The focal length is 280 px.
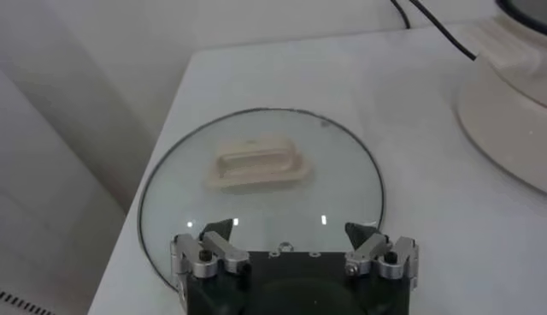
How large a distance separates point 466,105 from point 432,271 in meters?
0.22

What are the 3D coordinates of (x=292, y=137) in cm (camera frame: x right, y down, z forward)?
(2.4, -2.8, 37.8)

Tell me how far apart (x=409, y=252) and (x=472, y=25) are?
0.855ft

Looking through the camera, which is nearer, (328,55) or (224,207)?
(224,207)

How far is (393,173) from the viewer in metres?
0.33

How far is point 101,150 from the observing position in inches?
30.47

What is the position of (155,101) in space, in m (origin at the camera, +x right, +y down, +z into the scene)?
(-0.285, -0.137, 0.672)

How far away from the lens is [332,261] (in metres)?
0.16

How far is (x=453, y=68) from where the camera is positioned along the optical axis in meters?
0.46

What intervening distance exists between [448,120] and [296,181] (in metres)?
0.23

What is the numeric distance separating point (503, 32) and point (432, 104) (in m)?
0.15

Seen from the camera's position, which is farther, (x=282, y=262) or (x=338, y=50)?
(x=338, y=50)

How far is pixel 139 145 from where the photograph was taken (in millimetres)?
768

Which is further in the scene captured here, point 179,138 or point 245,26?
point 245,26

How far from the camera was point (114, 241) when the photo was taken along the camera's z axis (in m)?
0.69

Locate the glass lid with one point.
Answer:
(257, 162)

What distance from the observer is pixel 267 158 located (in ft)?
0.97

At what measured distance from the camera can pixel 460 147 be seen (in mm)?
347
